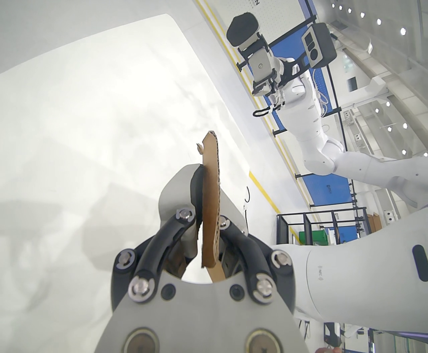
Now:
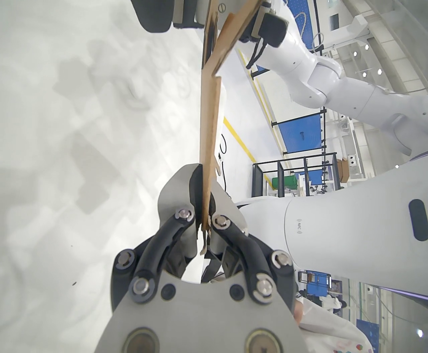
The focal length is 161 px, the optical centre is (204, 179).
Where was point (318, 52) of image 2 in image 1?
[336, 113]
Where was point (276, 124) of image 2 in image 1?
[300, 176]
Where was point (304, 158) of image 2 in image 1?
[332, 212]
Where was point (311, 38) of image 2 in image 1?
[328, 102]
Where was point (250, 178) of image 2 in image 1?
[274, 230]
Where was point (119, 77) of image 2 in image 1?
[183, 147]
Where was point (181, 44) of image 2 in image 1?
[220, 122]
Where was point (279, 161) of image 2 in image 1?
[304, 214]
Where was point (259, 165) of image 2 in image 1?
[284, 217]
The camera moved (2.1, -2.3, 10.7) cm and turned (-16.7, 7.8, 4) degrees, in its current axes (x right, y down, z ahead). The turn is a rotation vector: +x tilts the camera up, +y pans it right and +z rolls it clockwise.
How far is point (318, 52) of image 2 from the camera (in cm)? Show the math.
Match in image 1: (336, 113)
Lens distortion: too large to triangulate
Depth by eye ≈ 236.1 cm
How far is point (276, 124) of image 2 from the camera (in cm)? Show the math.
Match in image 1: (300, 176)
Lens distortion: small
Without the rotation = (300, 176) rotated by (16.7, -7.8, -4) degrees = (274, 123)
Shift in x = 274 − 276 = -2 px, too small to triangulate
Depth by eye ≈ 367.9 cm
